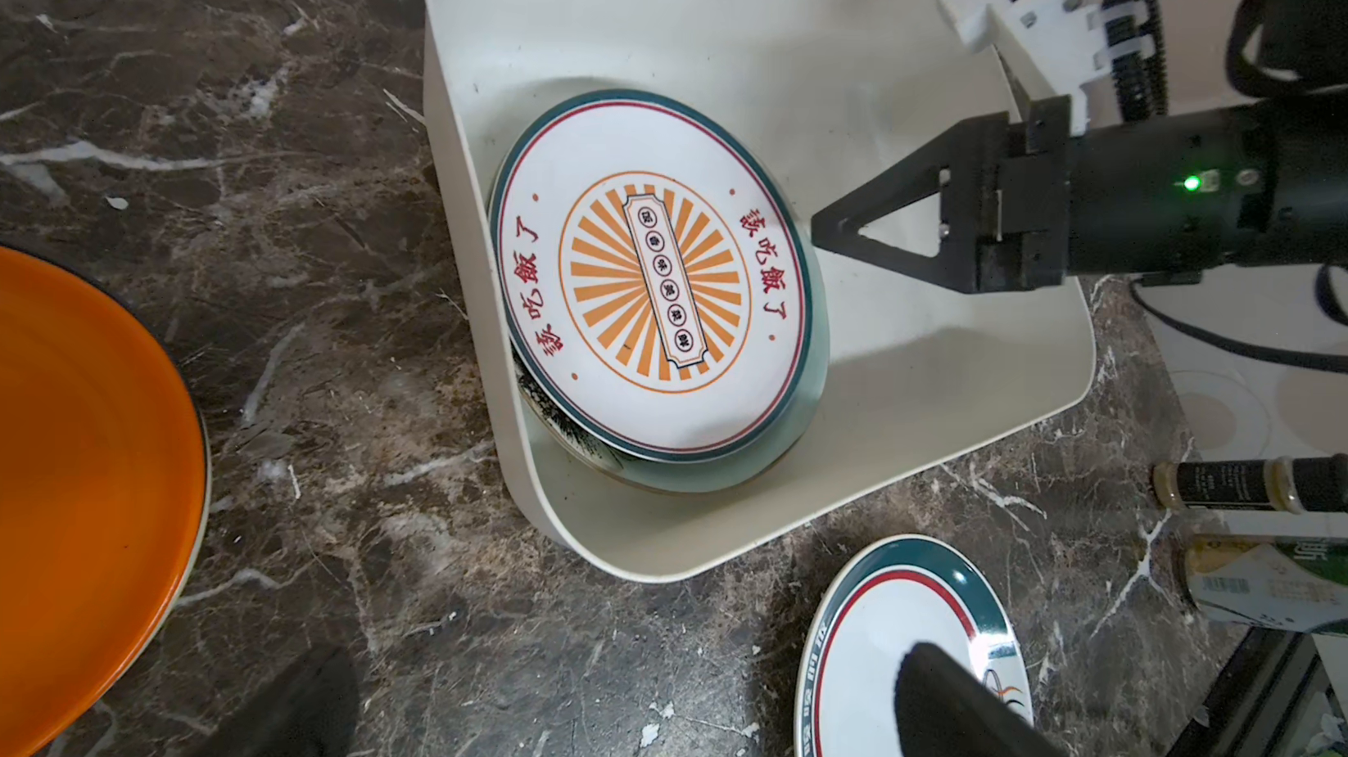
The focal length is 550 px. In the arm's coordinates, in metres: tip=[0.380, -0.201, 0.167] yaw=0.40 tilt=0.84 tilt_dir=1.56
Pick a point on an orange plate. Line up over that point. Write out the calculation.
Orange plate: at (22, 422)
Where the gripper would land: (466, 595)
Error right in the image ≈ -0.144 m
Error up in the image ≈ 0.055 m
Image right, in the arm's axes = (cos(yaw), sin(yaw)) = (cos(0.40), sin(0.40)) = (0.921, 0.389)
Image up, in the arm's axes = (-sin(yaw), cos(yaw)) = (-0.389, 0.921)
Move = error right * image right + error up * image up = -0.144 * (0.921, 0.389) + 0.055 * (-0.389, 0.921) = (-0.154, -0.005) m
New position = tip + move = (0.380, -0.201) + (-0.154, -0.005) = (0.226, -0.206) m
Distance to move = sqrt((-0.154)^2 + (-0.005)^2) = 0.154 m
Lined up before moving (within 0.02 m)? 0.154 >= 0.02, so no
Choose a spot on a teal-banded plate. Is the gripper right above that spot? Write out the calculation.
Teal-banded plate: at (906, 593)
Where the gripper would land: (466, 595)
Error right in the image ≈ 0.256 m
Error up in the image ≈ -0.010 m
Image right, in the arm's axes = (cos(yaw), sin(yaw)) = (cos(0.40), sin(0.40)) = (0.921, 0.389)
Image up, in the arm's axes = (-sin(yaw), cos(yaw)) = (-0.389, 0.921)
Move = error right * image right + error up * image up = 0.256 * (0.921, 0.389) + (-0.010) * (-0.389, 0.921) = (0.240, 0.090) m
New position = tip + move = (0.380, -0.201) + (0.240, 0.090) = (0.620, -0.111) m
Distance to move = sqrt(0.240^2 + 0.090^2) = 0.256 m
Lined up (within 0.02 m)? 0.256 >= 0.02, so no
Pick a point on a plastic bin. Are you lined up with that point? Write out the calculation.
Plastic bin: at (808, 51)
Where the gripper would land: (466, 595)
Error right in the image ≈ 0.188 m
Error up in the image ≈ 0.303 m
Image right, in the arm's axes = (cos(yaw), sin(yaw)) = (cos(0.40), sin(0.40)) = (0.921, 0.389)
Image up, in the arm's axes = (-sin(yaw), cos(yaw)) = (-0.389, 0.921)
Move = error right * image right + error up * image up = 0.188 * (0.921, 0.389) + 0.303 * (-0.389, 0.921) = (0.055, 0.352) m
New position = tip + move = (0.380, -0.201) + (0.055, 0.352) = (0.435, 0.151) m
Distance to move = sqrt(0.055^2 + 0.352^2) = 0.356 m
Lined up (within 0.02 m)? 0.356 >= 0.02, so no
